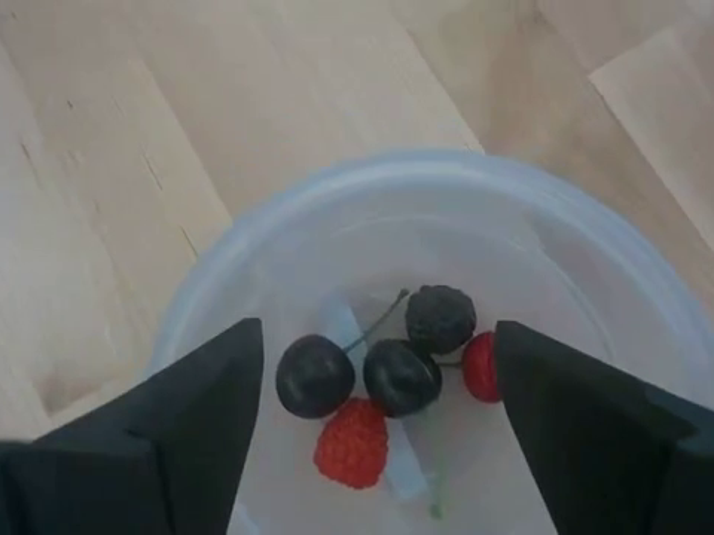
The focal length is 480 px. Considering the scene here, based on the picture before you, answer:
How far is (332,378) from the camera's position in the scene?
0.480 feet

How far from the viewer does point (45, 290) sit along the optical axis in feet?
0.578

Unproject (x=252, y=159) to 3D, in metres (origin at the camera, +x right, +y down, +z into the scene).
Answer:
(-0.040, -0.041, 0.180)

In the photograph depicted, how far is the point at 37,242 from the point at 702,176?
0.246 meters

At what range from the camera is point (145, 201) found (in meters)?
0.179

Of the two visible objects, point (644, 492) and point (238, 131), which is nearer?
point (644, 492)

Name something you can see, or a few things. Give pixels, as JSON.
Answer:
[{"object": "tupperware", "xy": [452, 208]}]

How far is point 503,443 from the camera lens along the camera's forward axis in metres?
0.165

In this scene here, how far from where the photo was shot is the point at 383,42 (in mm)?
184

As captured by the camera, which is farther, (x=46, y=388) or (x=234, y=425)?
(x=46, y=388)

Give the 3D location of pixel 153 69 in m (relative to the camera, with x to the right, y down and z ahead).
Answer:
(-0.080, -0.078, 0.186)

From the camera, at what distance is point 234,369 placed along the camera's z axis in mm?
82

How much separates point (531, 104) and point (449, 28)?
4.3 centimetres

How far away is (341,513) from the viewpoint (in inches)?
6.42

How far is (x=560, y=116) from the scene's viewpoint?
0.178 meters

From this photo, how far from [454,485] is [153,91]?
183mm

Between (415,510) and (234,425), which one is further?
(415,510)

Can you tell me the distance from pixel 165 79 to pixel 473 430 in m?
0.174
